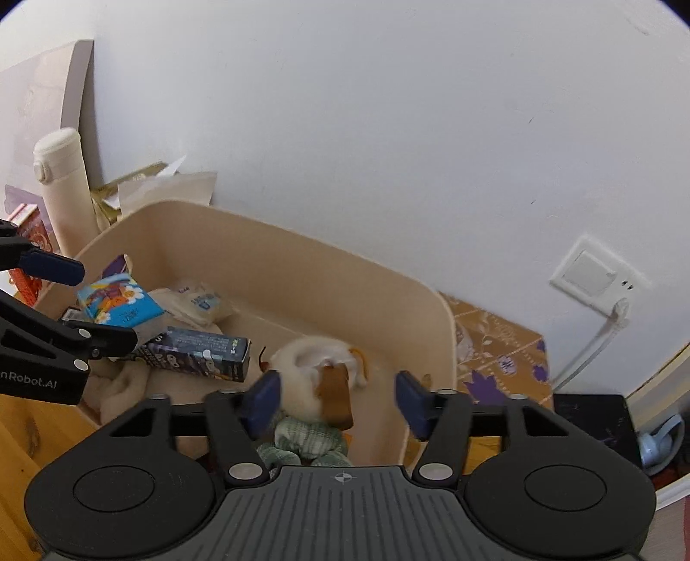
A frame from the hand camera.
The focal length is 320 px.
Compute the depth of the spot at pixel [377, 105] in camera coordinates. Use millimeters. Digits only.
286

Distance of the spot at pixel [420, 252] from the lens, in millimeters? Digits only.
390

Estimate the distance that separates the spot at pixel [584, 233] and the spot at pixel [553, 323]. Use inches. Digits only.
5.9

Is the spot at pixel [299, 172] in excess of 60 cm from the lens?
No

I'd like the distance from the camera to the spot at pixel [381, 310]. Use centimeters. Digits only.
27.4

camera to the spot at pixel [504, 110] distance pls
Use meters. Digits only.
0.255

